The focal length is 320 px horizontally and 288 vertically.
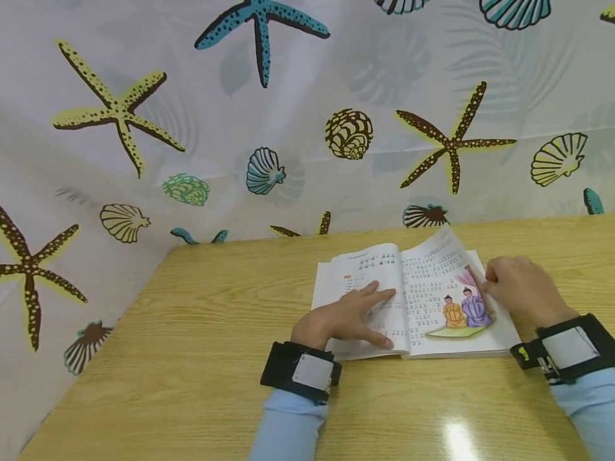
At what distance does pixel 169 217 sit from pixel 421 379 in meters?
0.580

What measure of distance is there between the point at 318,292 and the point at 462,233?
311 millimetres

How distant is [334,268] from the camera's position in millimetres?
591

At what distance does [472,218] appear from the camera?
0.616 m

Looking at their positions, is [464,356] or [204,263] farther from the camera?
[204,263]

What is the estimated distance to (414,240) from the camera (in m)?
0.628

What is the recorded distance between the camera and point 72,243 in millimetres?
540

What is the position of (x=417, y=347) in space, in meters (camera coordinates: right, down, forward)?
(0.149, 0.176, 0.425)

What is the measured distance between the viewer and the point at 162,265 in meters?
0.725

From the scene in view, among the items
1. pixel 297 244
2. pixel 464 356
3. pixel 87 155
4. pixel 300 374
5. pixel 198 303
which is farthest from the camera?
pixel 297 244

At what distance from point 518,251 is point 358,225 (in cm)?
30.5

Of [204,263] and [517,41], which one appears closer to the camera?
[517,41]

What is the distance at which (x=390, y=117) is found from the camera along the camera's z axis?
51.8 centimetres

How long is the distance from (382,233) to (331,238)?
110 millimetres

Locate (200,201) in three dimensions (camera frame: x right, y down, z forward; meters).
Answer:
(-0.218, -0.066, 0.688)

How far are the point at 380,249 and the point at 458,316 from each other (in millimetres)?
181

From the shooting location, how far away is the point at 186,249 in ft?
2.502

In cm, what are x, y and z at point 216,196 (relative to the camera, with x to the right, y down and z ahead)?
(-18.4, -7.7, 67.5)

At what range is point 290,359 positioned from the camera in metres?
0.346

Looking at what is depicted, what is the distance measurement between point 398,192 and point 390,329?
294 mm

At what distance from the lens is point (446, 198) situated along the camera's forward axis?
1.956 feet

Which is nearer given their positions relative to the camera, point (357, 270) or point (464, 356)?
point (464, 356)

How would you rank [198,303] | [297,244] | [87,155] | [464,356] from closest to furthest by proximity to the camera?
[464,356] < [87,155] < [198,303] < [297,244]
